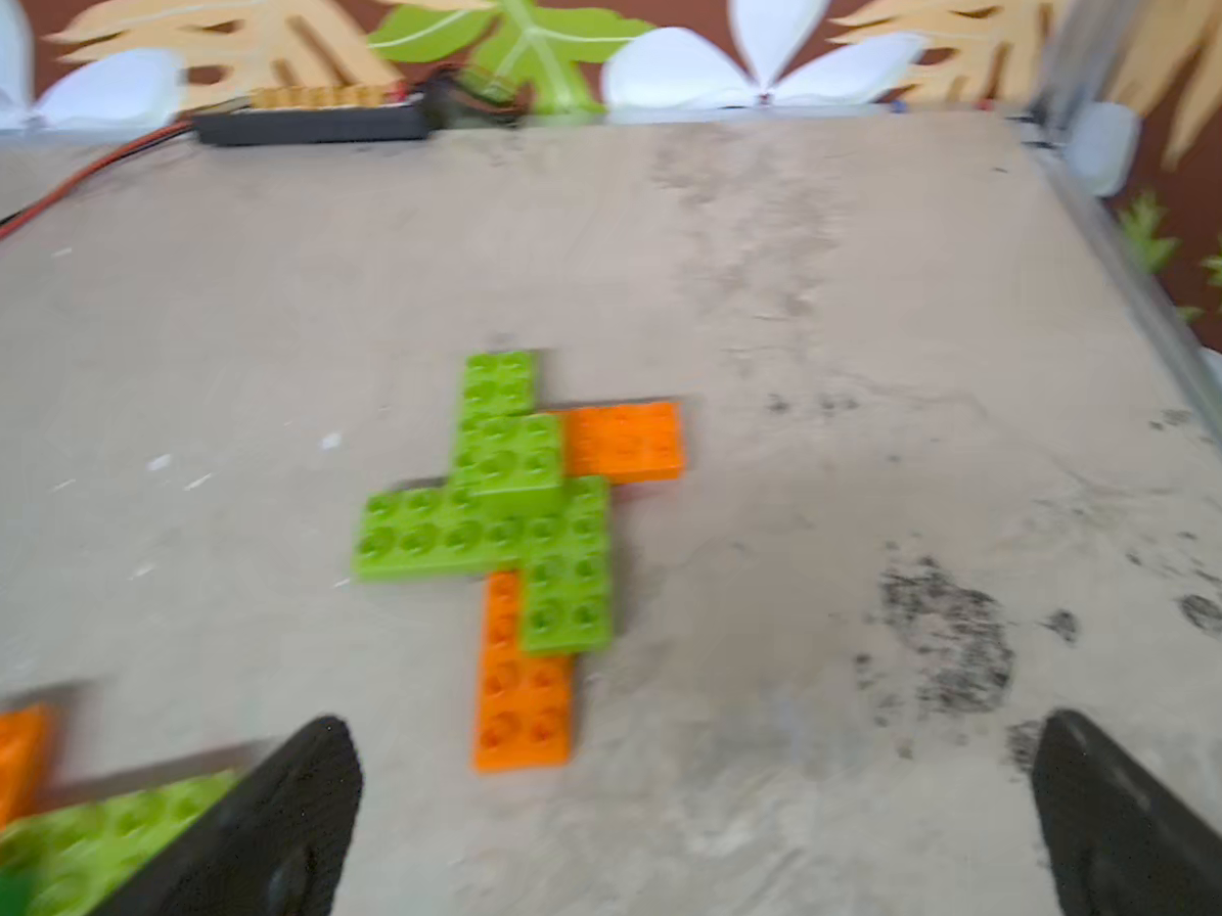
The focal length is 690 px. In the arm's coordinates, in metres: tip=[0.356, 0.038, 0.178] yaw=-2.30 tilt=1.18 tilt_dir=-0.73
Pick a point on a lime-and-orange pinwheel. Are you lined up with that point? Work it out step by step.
Lime-and-orange pinwheel: at (521, 515)
Going straight down, the gripper lands at: (682, 894)
Gap right in the image ≈ -0.065 m
Gap up in the image ≈ 0.109 m
Image right, in the arm's axes = (cos(yaw), sin(yaw)) = (cos(-2.30), sin(-2.30)) = (-0.666, -0.746)
Image up, in the arm's axes = (-sin(yaw), cos(yaw)) = (0.746, -0.666)
Move = gap right × image right + gap up × image up = -0.065 × (-0.666, -0.746) + 0.109 × (0.746, -0.666) = (0.125, -0.024) m
Goal = tip + move = (0.356, 0.038) + (0.125, -0.024) = (0.481, 0.014) m
Length of the move = √(0.125² + (-0.024)²) = 0.127 m
Lined up (within 0.02 m)? 0.127 ≥ 0.02, so no
